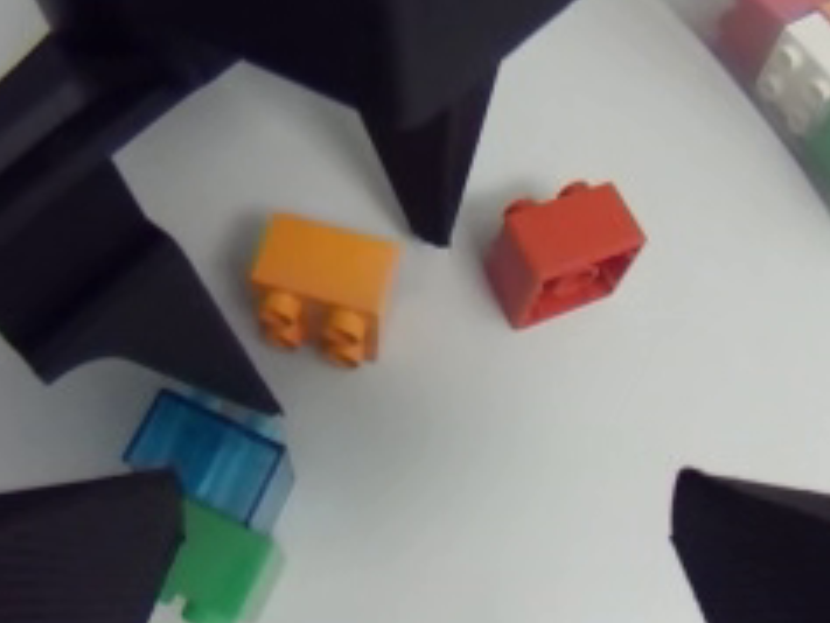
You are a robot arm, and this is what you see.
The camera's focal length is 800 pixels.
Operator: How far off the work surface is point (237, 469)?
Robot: approximately 1.2 in
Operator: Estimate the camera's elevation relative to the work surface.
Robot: approximately 7.7 in
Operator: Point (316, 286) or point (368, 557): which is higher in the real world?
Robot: point (316, 286)
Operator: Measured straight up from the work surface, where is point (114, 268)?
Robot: approximately 3.3 in
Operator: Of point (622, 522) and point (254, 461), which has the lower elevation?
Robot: point (622, 522)
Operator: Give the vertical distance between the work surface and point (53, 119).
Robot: approximately 4.1 in
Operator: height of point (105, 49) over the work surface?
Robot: approximately 4.2 in
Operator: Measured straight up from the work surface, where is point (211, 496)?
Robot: approximately 1.2 in
